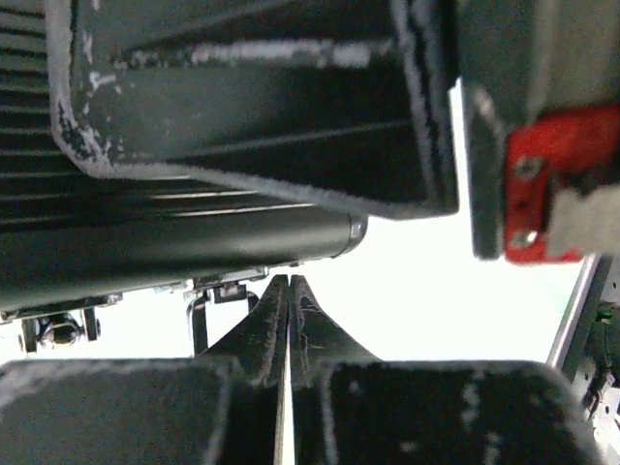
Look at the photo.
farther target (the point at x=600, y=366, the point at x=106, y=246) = The point at x=600, y=366.
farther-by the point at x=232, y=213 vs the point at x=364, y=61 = 68 mm.
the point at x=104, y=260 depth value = 94 mm.
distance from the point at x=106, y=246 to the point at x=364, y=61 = 75 mm.
